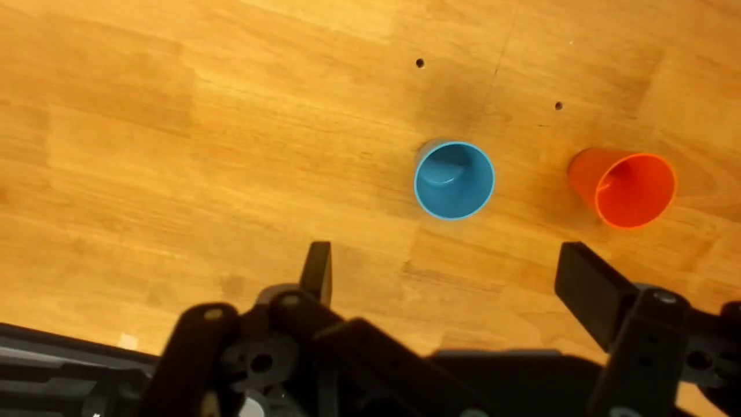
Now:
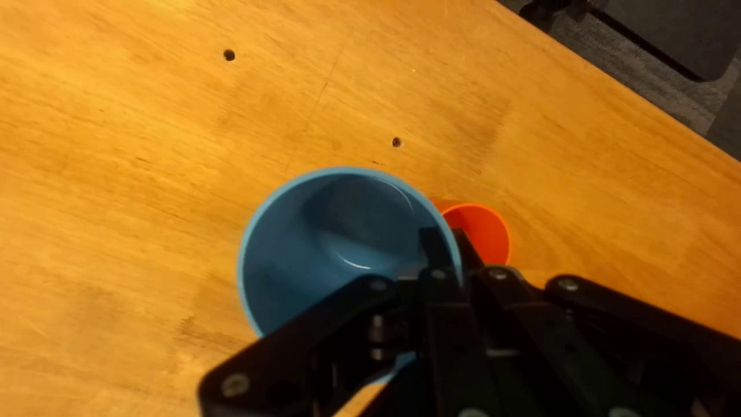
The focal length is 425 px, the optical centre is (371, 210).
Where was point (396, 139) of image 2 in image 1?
[558, 103]
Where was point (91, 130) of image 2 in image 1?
[331, 137]
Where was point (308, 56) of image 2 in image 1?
[481, 50]
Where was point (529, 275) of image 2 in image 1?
[687, 201]
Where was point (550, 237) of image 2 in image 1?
[707, 165]
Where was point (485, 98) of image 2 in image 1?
[639, 52]
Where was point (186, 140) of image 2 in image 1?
[395, 133]
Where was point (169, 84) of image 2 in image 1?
[380, 94]
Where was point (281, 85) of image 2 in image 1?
[460, 78]
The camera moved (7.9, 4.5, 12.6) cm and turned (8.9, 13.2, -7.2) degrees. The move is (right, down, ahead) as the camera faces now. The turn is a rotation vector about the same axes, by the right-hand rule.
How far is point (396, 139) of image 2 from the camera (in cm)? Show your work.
Same point in image 1: (558, 103)
Lens distortion: small
Corrected for the turn = (558, 103) rotated by (-8.9, -13.2, 7.2) degrees = (454, 192)
Parallax in x = 454 − 396 = 58 px
Pixels from centre = 454 − 371 = 83 px
Depth = (focal length × move right − pixels from centre × move ahead) / parallax = (425 × 7.9 − 83 × 12.6) / 58 = (3357.5 − 1045.8) / 58 = 2311.7 / 58 = 39.9 cm
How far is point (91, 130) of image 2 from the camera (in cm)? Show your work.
Same point in image 1: (331, 137)
Lens distortion: small
Corrected for the turn = (331, 137) rotated by (-8.9, -13.2, 7.2) degrees = (236, 191)
Parallax in x = 236 − 91 = 145 px
Pixels from centre = 236 − 371 = -135 px
Depth = (focal length × move right − pixels from centre × move ahead) / parallax = (425 × 7.9 − (-135) × 12.6) / 145 = (3357.5 − (-1701)) / 145 = 5058.5 / 145 = 34.9 cm
